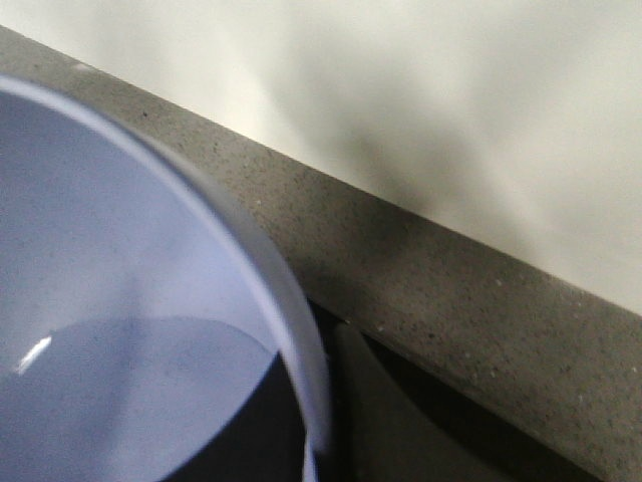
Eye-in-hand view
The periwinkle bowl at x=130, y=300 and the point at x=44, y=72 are 554 millimeters apart.
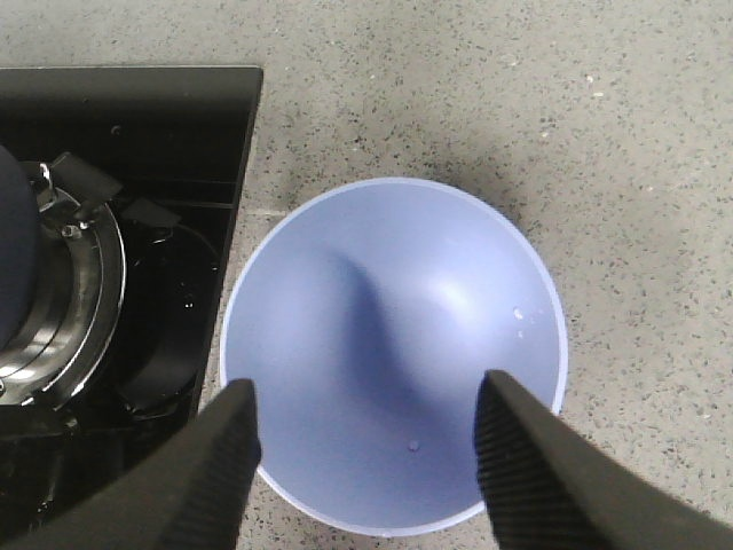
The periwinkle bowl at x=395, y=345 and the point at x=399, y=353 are 5 millimeters apart.
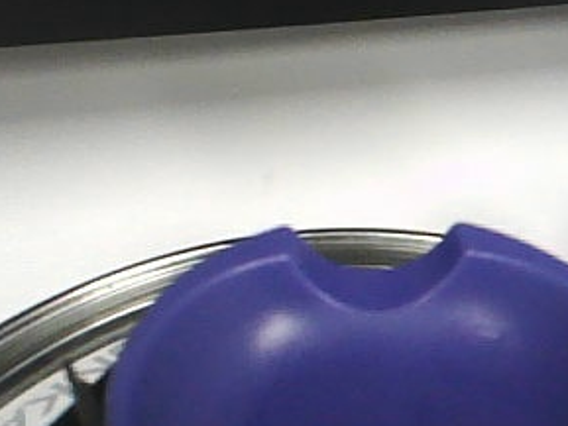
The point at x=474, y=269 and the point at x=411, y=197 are 245 millimeters apart.
